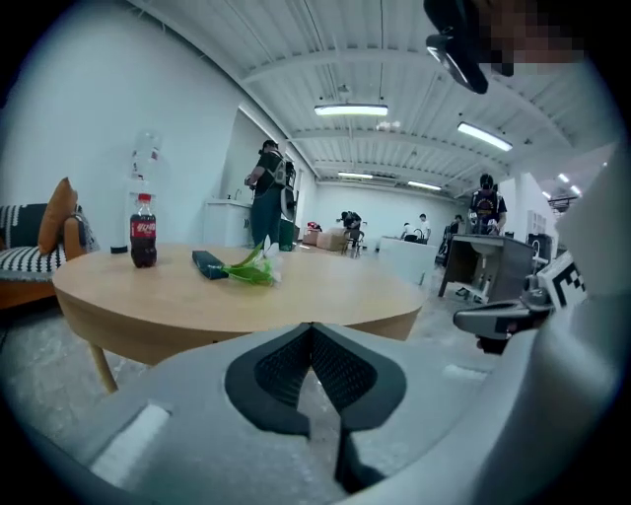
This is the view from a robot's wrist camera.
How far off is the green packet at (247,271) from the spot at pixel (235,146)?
Around 279 cm.
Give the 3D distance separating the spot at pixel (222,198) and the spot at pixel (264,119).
Around 199 cm.
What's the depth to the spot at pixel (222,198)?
Around 203 cm.
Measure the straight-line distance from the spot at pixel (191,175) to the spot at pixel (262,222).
Around 111 cm.
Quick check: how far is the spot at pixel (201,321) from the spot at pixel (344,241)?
Around 416 cm.
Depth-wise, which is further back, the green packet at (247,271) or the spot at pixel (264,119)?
The spot at pixel (264,119).
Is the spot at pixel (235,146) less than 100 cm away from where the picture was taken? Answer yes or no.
No.
